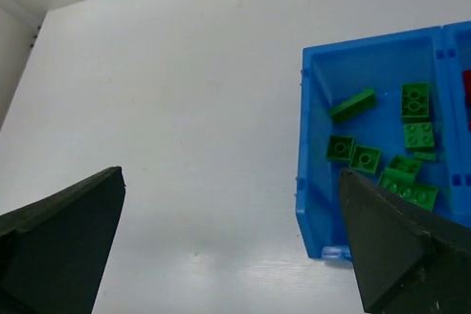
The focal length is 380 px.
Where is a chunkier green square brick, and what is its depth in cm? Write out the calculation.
Location: (366, 156)
Edge pixels: (353, 155), (379, 162)
Size in pixels = sqrt((379 - 353)^2 + (162 - 155)^2) = 27 px
Physical size: about 3.2 cm
Distance from the camera = focal length * physical size / size in pixels = 380 * 3.2 / 27 = 45.0 cm
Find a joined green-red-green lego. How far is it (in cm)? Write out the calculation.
Location: (364, 100)
Edge pixels: (332, 117), (374, 94)
Size in pixels = sqrt((374 - 332)^2 + (117 - 94)^2) = 48 px
Physical size: about 6.2 cm
Distance from the camera = focal length * physical size / size in pixels = 380 * 6.2 / 48 = 49.1 cm
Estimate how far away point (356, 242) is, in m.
0.125
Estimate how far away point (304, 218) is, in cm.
37.5
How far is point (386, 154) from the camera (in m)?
0.469
